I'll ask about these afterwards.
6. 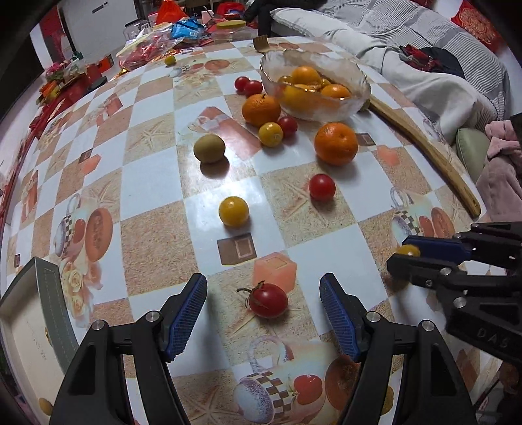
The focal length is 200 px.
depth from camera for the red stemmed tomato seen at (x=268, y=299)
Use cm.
11.0
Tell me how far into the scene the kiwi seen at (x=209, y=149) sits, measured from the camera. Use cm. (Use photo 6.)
15.0
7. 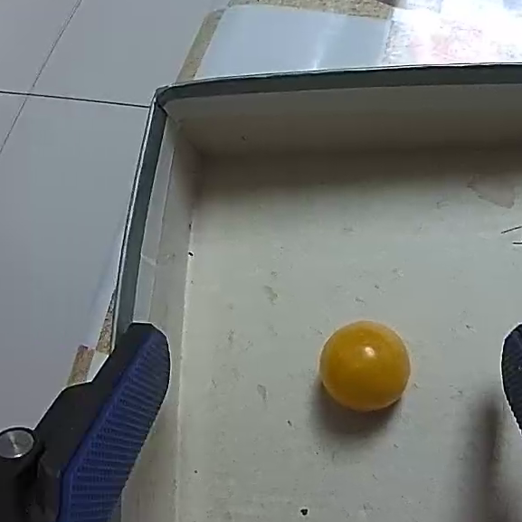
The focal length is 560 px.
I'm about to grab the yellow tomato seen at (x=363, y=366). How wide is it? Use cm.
2.1
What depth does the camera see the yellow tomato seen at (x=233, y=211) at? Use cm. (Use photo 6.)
13.3
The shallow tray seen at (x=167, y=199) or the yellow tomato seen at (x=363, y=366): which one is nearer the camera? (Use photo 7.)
yellow tomato
